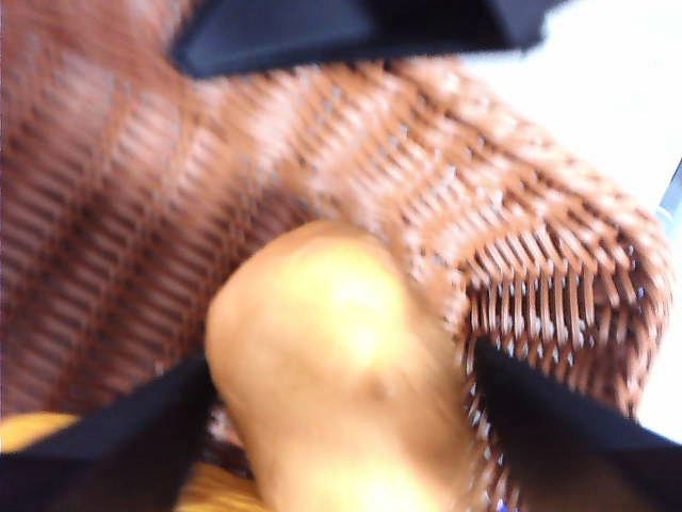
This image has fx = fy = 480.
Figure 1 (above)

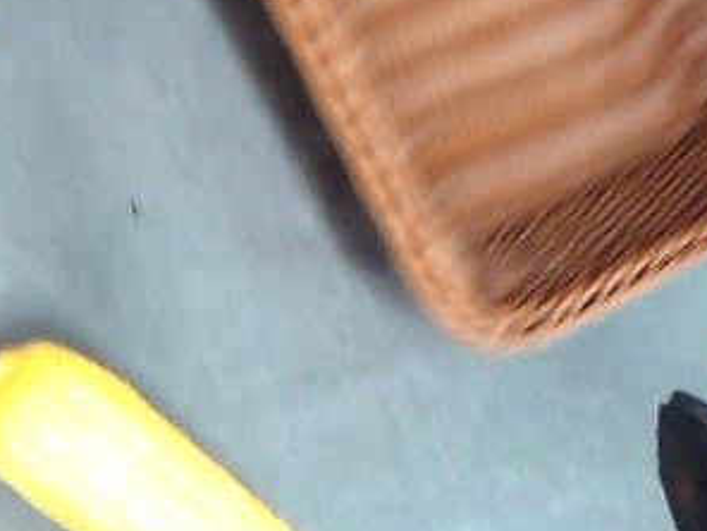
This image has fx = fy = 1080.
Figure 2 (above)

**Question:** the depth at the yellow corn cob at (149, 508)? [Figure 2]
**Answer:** 30.4 cm.

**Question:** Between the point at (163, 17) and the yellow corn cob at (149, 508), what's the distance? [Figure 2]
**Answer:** About 18.7 cm.

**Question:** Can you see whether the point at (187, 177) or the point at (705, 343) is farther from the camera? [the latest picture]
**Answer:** The point at (705, 343), by depth.

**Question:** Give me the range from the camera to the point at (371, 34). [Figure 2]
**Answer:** 43.7 cm.

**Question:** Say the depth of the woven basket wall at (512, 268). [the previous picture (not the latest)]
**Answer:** About 20.7 cm from the camera.

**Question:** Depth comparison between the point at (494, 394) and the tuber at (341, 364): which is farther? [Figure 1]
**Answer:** The more distant is the point at (494, 394).

